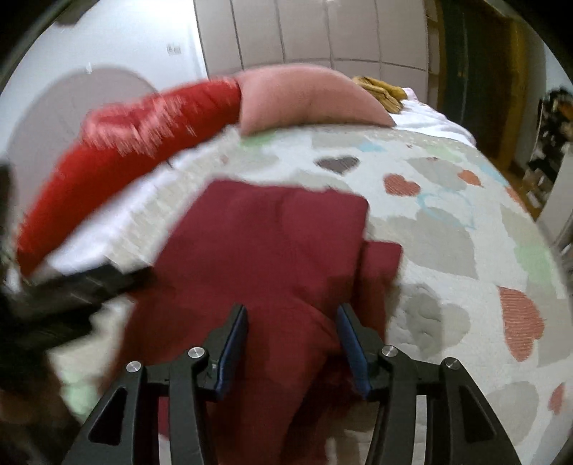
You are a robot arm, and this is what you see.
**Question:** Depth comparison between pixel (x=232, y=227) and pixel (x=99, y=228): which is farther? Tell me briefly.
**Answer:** Ranking pixel (x=232, y=227) and pixel (x=99, y=228) by depth, the farther comes out as pixel (x=99, y=228).

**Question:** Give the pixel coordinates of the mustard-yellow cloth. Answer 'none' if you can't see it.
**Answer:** (x=380, y=89)

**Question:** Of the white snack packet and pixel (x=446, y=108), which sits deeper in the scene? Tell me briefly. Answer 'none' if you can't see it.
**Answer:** none

